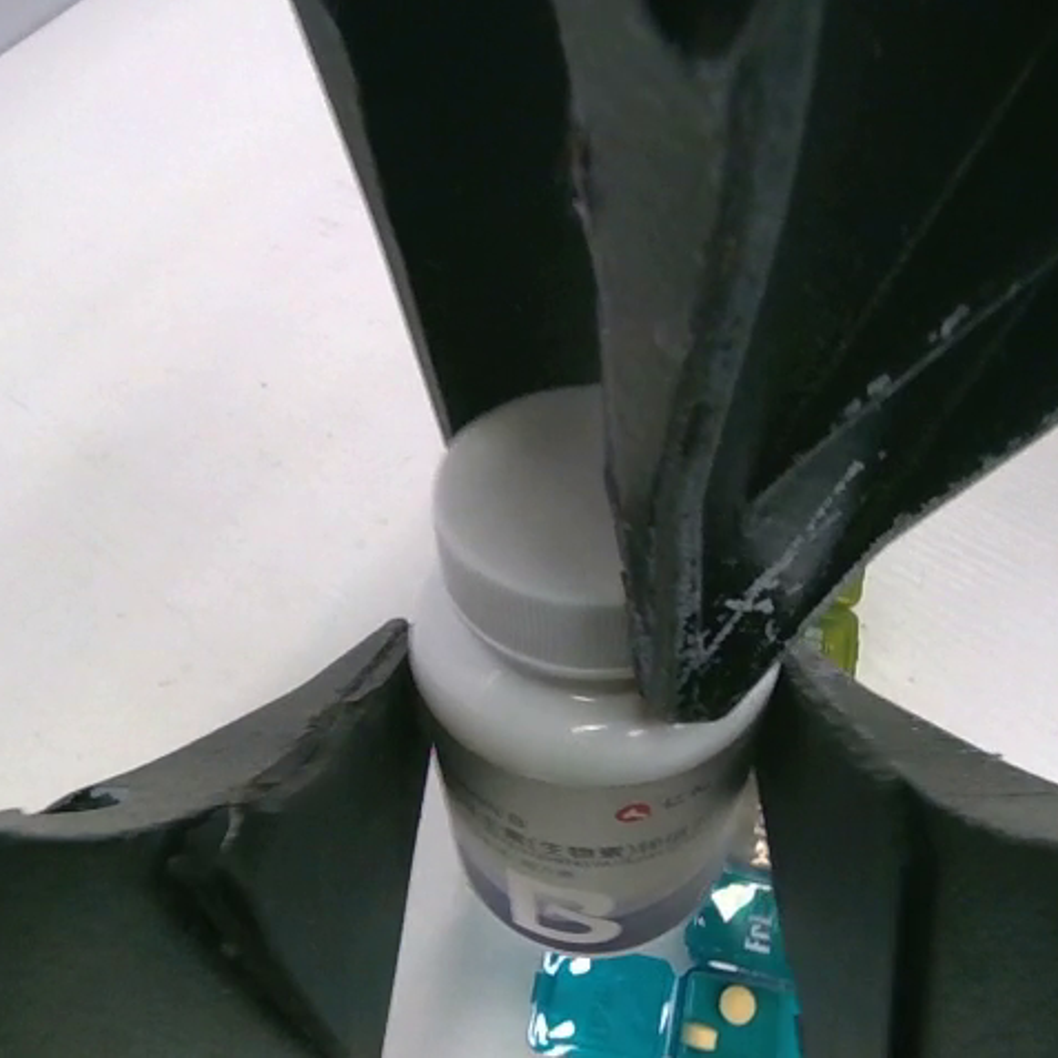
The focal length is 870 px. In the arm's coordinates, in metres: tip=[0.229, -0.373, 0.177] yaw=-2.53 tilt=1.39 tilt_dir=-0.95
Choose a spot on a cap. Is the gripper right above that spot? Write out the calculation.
Cap: at (524, 520)
Going straight down, the gripper lands at: (591, 639)
Gap right in the image: about -0.004 m
Gap up in the image: about -0.008 m (measured in the arm's xy plane; from this camera angle, the point appears above the landing spot)
Image right, in the arm's axes = (cos(yaw), sin(yaw)) = (cos(-2.53), sin(-2.53)) = (-0.819, -0.574)
Image up, in the arm's axes = (-sin(yaw), cos(yaw)) = (0.574, -0.819)
Move = gap right * image right + gap up * image up = -0.004 * (-0.819, -0.574) + (-0.008) * (0.574, -0.819) = (-0.001, 0.009) m
Target = tip + move = (0.229, -0.373) + (-0.001, 0.009) = (0.228, -0.364) m
Length of the move = sqrt((-0.001)^2 + 0.009^2) = 0.009 m
Lined up (within 0.02 m)? 0.009 < 0.02, so yes
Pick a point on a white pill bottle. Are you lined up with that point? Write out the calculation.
White pill bottle: at (597, 812)
Going straight down, the gripper lands at: (591, 639)
Gap right in the image: about 0.003 m
Gap up in the image: about -0.035 m
Image right, in the arm's axes = (cos(yaw), sin(yaw)) = (cos(-2.53), sin(-2.53)) = (-0.819, -0.574)
Image up, in the arm's axes = (-sin(yaw), cos(yaw)) = (0.574, -0.819)
Move = gap right * image right + gap up * image up = 0.003 * (-0.819, -0.574) + (-0.035) * (0.574, -0.819) = (-0.023, 0.027) m
Target = tip + move = (0.229, -0.373) + (-0.023, 0.027) = (0.206, -0.346) m
Length of the move = sqrt((-0.023)^2 + 0.027^2) = 0.035 m
Lined up (within 0.02 m)? 0.035 >= 0.02, so no
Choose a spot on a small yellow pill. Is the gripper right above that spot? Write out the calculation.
Small yellow pill: at (735, 1003)
Going straight down, the gripper lands at: (591, 639)
Gap right in the image: about 0.035 m
Gap up in the image: about -0.053 m
Image right, in the arm's axes = (cos(yaw), sin(yaw)) = (cos(-2.53), sin(-2.53)) = (-0.819, -0.574)
Image up, in the arm's axes = (-sin(yaw), cos(yaw)) = (0.574, -0.819)
Move = gap right * image right + gap up * image up = 0.035 * (-0.819, -0.574) + (-0.053) * (0.574, -0.819) = (-0.059, 0.023) m
Target = tip + move = (0.229, -0.373) + (-0.059, 0.023) = (0.170, -0.350) m
Length of the move = sqrt((-0.059)^2 + 0.023^2) = 0.063 m
Lined up (within 0.02 m)? 0.063 >= 0.02, so no
